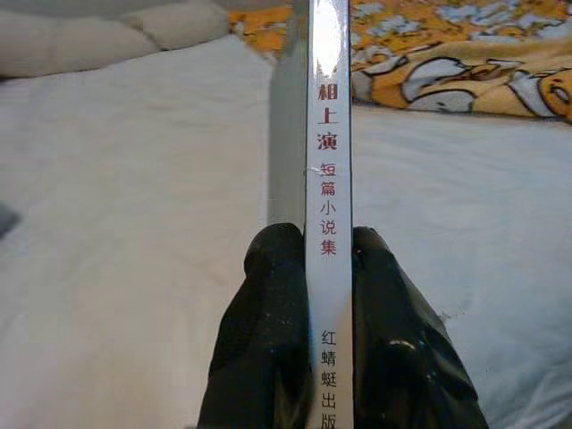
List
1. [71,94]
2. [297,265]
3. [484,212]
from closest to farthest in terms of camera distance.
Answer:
[297,265] < [484,212] < [71,94]

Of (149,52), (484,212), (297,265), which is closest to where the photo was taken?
(297,265)

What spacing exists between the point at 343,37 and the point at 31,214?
0.536m

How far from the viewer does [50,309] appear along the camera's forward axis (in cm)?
35.7

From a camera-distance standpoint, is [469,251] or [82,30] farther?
[82,30]

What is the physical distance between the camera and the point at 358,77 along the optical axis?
2.082ft

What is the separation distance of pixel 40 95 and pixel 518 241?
1.003 metres

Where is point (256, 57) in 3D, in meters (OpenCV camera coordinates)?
(-0.081, -0.406, 0.931)

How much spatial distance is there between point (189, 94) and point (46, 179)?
1.186 ft

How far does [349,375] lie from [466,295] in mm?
327

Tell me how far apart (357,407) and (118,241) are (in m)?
0.425

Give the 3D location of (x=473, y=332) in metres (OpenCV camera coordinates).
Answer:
(0.168, 0.105, 0.331)

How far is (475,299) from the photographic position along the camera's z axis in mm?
348

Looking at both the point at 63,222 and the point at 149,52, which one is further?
the point at 149,52

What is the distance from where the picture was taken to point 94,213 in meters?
0.478

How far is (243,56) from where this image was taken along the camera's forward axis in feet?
3.103

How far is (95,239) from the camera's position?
437mm

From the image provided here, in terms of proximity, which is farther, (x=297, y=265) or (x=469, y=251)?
(x=469, y=251)

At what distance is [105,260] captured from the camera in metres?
0.408

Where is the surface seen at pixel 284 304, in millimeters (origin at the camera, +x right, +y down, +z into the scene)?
(-1, 15, 63)

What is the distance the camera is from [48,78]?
0.942 metres

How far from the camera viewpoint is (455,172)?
1.610 ft
